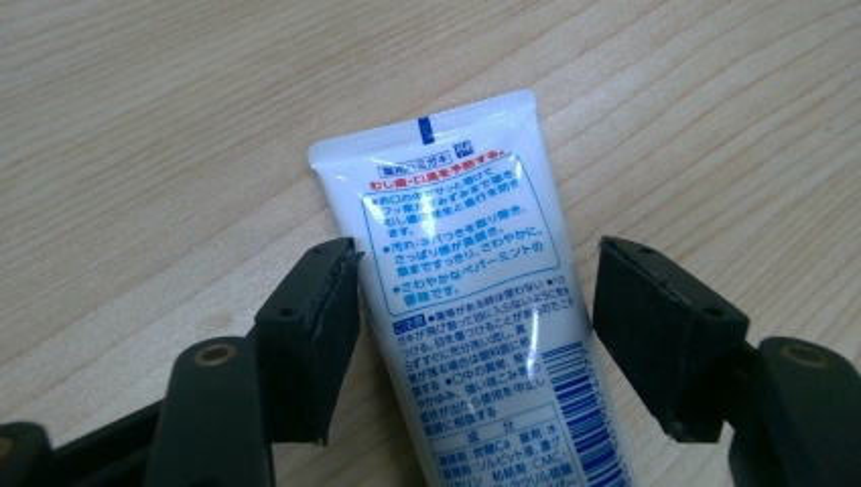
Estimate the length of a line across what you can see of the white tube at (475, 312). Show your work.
Real span ≈ 4.6 cm
Endpoints: (378, 337), (579, 287)
Span in the image = √((579 − 378)² + (337 − 287)²) = 207 px
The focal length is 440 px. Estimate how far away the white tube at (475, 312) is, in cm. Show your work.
Depth = focal length × real span ÷ span in the image = 440 × 4.6 ÷ 207 = 9.8 cm
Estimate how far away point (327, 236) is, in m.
0.116
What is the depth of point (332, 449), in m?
0.109
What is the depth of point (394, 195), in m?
0.109
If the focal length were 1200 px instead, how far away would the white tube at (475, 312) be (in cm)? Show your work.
Depth = focal length × real span ÷ span in the image = 1200 × 4.6 ÷ 207 = 26.7 cm
